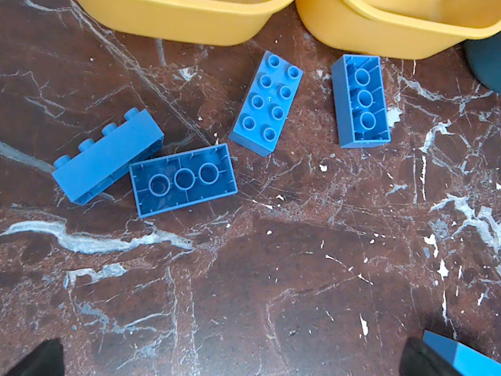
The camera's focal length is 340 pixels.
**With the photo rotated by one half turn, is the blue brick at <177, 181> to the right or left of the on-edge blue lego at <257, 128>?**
Right

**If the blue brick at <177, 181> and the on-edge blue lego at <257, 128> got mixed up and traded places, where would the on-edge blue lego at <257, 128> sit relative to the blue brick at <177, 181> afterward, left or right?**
Left

